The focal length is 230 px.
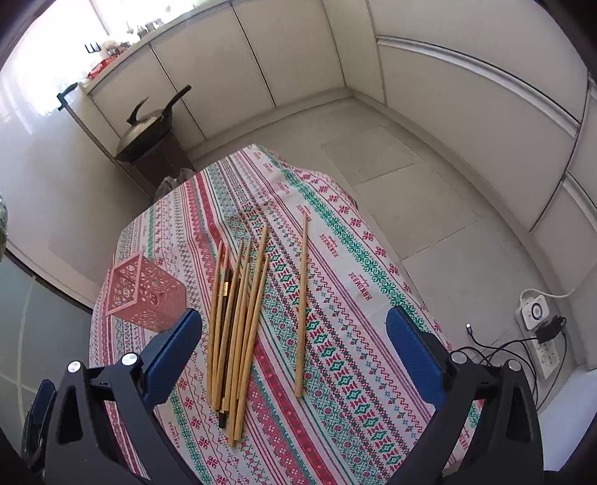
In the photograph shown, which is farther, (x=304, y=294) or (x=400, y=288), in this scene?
(x=304, y=294)

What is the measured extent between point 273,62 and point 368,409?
1237 millimetres

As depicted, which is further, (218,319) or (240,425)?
(218,319)

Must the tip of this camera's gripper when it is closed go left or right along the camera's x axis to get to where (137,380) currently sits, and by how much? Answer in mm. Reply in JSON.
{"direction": "left", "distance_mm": 55}

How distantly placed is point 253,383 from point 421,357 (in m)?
0.210

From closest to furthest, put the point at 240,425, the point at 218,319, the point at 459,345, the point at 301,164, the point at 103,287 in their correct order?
the point at 240,425 < the point at 218,319 < the point at 459,345 < the point at 103,287 < the point at 301,164

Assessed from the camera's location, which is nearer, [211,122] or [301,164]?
[301,164]

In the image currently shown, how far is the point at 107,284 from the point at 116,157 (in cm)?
58.5

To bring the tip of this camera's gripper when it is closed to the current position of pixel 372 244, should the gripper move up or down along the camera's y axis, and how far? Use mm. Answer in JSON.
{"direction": "up", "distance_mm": 39}

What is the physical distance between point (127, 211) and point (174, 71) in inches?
27.08

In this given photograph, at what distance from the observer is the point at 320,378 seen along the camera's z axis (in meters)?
0.207

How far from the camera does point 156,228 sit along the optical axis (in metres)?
0.434

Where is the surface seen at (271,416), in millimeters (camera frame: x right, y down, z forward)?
(-25, 180, 196)

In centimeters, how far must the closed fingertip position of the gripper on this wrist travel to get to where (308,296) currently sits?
13.7

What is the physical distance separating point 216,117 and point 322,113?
547 mm

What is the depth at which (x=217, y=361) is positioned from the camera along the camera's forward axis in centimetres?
24.3

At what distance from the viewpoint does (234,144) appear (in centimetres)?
110.1

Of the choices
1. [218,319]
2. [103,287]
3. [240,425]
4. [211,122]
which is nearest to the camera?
[240,425]

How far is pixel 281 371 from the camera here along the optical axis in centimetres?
22.3

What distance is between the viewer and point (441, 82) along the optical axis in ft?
1.355

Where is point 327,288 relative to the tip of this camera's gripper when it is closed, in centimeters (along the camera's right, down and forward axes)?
(3.6, 1.2, 13.3)

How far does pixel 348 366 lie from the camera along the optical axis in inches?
8.10

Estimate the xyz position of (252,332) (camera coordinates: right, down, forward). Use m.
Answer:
(-0.050, 0.100, 0.252)

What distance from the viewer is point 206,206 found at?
0.412 metres

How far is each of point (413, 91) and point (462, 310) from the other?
0.676 m

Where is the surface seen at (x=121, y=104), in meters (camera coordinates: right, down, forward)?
(-0.851, -0.697, 0.717)

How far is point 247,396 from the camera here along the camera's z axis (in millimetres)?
214
